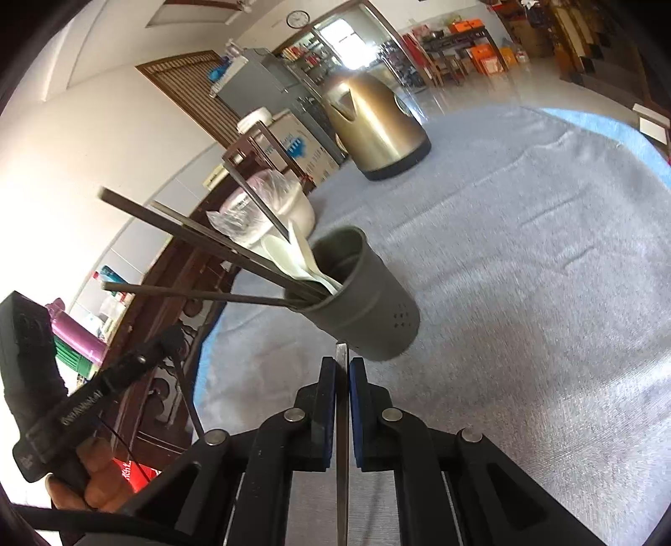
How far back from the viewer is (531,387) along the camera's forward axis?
13.3 cm

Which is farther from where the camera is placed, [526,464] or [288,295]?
[288,295]

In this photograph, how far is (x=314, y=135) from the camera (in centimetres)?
225.3

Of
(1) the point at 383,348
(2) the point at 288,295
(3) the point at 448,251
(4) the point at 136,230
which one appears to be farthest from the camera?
(4) the point at 136,230

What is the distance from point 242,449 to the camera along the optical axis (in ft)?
0.198

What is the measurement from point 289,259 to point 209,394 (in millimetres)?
332

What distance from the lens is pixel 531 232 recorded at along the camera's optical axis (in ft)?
0.639

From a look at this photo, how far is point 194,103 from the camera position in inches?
68.84

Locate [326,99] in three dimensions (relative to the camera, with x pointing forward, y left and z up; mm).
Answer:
(348, 23, 337)

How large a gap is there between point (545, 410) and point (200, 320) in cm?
62.1

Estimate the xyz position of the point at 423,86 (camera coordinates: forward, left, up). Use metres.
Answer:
(3.058, -1.388, 3.485)

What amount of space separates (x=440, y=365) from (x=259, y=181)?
0.405 metres

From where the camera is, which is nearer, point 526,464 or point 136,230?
point 526,464

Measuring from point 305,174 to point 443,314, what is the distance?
1471mm

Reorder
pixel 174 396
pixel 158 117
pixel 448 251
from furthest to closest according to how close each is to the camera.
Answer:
pixel 158 117, pixel 174 396, pixel 448 251

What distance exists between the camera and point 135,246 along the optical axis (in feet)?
3.875

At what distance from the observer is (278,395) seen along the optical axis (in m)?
0.285

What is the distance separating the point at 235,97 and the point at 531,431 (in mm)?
3219

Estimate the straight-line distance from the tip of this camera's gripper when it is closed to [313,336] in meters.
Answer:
0.182

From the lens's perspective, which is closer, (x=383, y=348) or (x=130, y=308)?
(x=383, y=348)

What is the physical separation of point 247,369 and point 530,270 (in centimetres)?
37.5

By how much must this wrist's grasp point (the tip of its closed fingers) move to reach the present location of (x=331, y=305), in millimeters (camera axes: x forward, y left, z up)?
(40, 7, 30)

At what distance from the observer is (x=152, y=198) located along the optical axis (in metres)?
1.334

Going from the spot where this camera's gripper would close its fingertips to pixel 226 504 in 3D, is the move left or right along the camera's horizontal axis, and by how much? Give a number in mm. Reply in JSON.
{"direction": "left", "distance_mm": 30}

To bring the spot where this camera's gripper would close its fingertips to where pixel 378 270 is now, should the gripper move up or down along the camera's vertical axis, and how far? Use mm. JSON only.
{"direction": "up", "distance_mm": 54}

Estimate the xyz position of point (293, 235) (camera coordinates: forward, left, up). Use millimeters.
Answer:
(185, 34, 45)

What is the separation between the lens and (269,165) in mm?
1414
